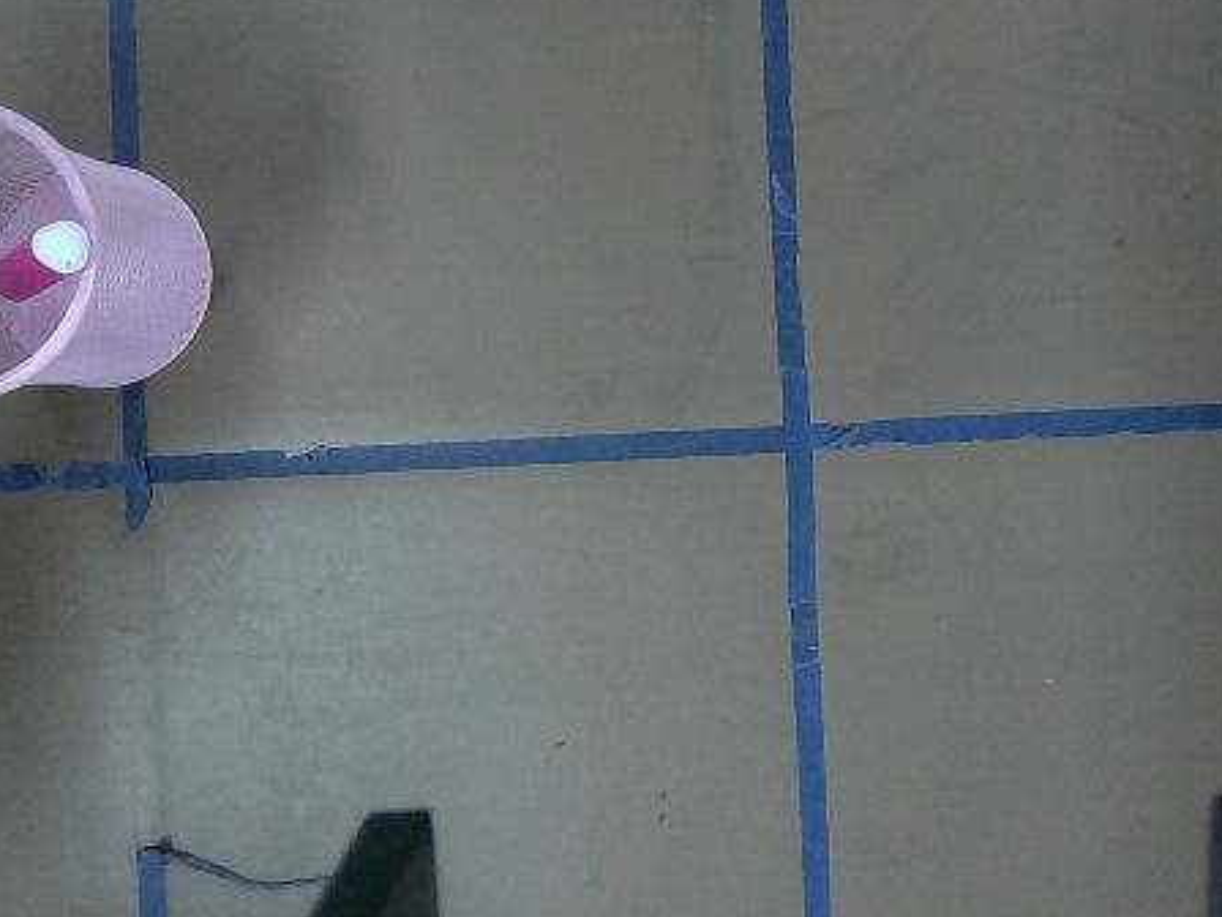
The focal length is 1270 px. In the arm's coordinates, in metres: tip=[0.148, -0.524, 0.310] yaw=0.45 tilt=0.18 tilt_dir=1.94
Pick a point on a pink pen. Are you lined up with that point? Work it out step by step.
Pink pen: at (55, 249)
Where the gripper would land: (745, 587)
Gap right in the picture ~ -0.195 m
Gap up in the picture ~ 0.111 m
Picture right, in the arm's axes = (cos(yaw), sin(yaw)) = (cos(0.45), sin(0.45)) = (0.900, 0.435)
Picture up, in the arm's axes = (-sin(yaw), cos(yaw)) = (-0.435, 0.900)
Move = gap right * picture right + gap up * picture up = -0.195 * (0.900, 0.435) + 0.111 * (-0.435, 0.900) = (-0.224, 0.015) m
New position = tip + move = (0.148, -0.524) + (-0.224, 0.015) = (-0.076, -0.509) m
Length of the move = sqrt((-0.224)**2 + 0.015**2) = 0.225 m
Lined up (within 0.02 m)? 0.225 >= 0.02, so no
